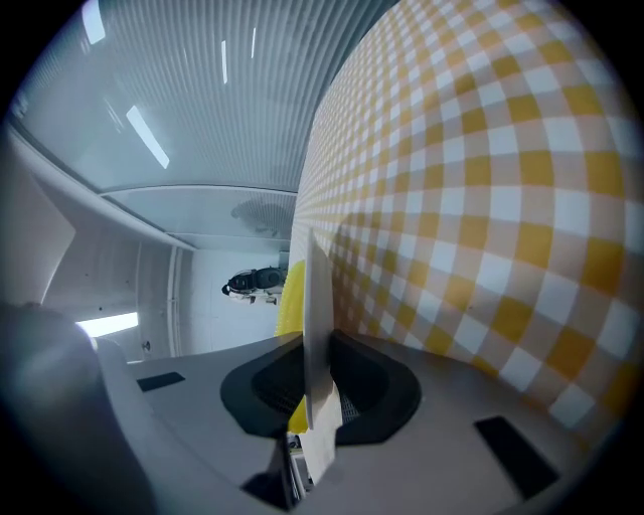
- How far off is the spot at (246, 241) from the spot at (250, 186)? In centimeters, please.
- 144.5cm.
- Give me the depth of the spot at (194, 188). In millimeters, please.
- 742mm.
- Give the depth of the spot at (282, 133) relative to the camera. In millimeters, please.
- 474mm.
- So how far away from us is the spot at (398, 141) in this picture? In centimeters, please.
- 7.3cm.
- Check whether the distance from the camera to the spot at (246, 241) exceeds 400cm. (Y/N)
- N.
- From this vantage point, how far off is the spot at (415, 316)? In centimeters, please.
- 6.1cm.
